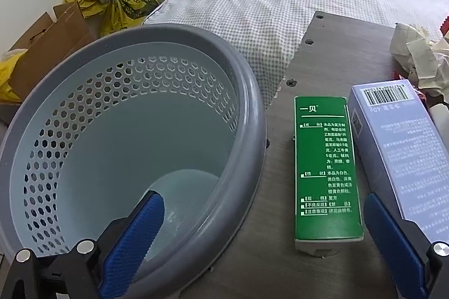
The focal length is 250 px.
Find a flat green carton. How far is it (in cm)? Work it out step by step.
Position in the image: (325, 166)
Opposite edges: (294, 176), (356, 176)
Apparent size = 356 - 294 = 62 px
True size: about 3.0 cm
Depth = focal length * true size / apparent size = 250 * 3.0 / 62 = 12.1 cm
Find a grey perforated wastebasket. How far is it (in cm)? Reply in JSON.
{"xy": [56, 138], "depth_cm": 22.2}
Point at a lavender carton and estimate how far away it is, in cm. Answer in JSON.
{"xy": [413, 162], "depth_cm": 11.3}
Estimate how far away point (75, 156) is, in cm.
25.0
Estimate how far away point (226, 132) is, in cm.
26.5
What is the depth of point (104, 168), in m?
0.299
